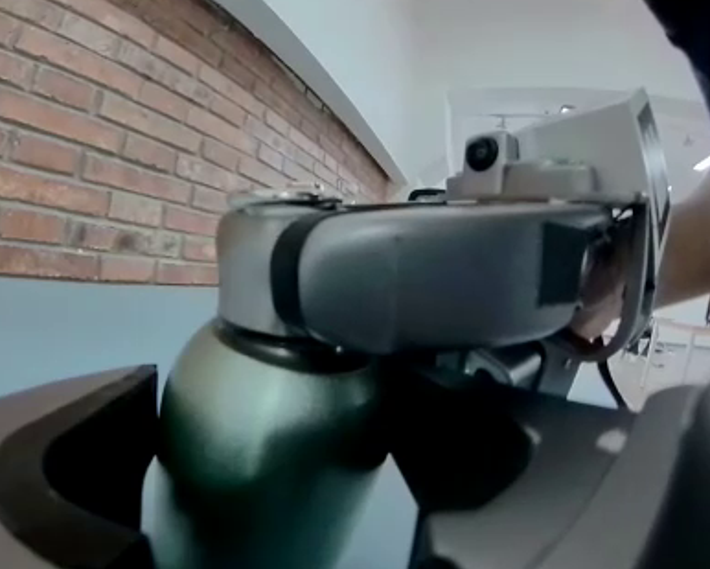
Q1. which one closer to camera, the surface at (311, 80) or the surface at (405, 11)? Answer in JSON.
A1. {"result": "surface at (311, 80)"}

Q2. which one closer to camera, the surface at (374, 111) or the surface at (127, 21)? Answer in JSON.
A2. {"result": "surface at (127, 21)"}

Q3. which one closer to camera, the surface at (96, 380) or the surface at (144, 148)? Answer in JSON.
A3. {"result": "surface at (96, 380)"}

